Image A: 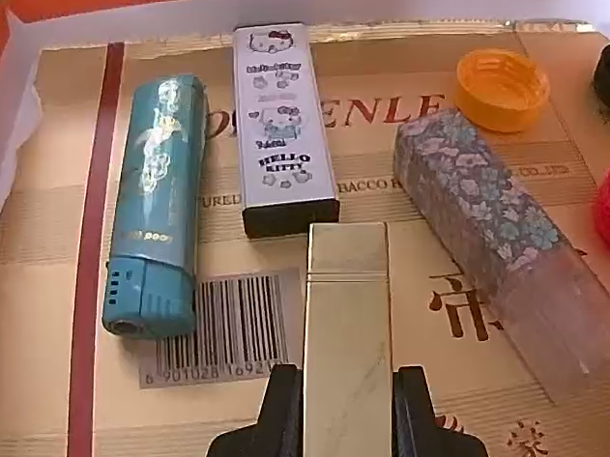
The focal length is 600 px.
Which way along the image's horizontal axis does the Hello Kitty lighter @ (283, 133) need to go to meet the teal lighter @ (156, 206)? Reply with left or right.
left
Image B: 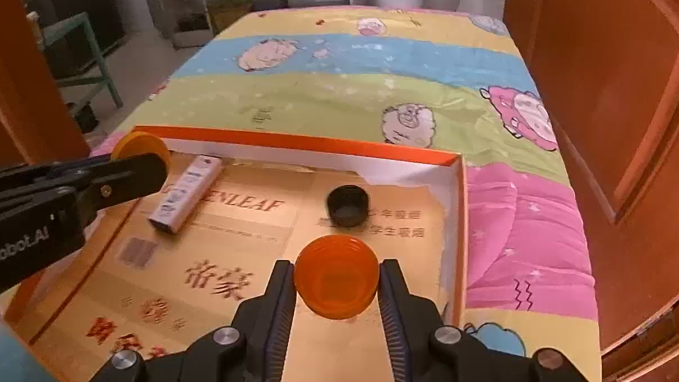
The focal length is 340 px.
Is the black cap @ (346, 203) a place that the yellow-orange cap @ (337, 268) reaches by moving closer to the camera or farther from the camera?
farther
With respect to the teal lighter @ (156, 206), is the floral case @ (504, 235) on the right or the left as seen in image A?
right
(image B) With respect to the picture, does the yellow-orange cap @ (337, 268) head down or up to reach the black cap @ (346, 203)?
up
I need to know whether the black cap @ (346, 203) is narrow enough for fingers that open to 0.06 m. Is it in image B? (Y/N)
Y
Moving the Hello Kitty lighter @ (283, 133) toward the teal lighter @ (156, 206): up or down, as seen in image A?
down
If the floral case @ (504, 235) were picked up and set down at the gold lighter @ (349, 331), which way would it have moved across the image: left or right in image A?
left
